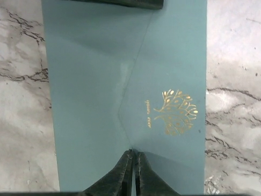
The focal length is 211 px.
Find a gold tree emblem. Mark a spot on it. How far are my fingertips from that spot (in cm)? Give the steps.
Where the fingertips would meet: at (136, 157), depth: about 14.9 cm
Gold tree emblem: at (174, 110), depth: about 14.5 cm
Forward = object depth - fingertip depth = 14.5 - 14.9 = -0.4 cm
Right of the fingertips: about 2.7 cm
Down from the fingertips: about -3.3 cm
Straight-line distance = sqrt(forward^2 + right^2 + down^2) = sqrt((-0.4)^2 + 2.7^2 + (-3.3)^2) = 4.3 cm
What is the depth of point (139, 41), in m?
0.14
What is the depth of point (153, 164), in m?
0.15
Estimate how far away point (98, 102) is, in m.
0.15
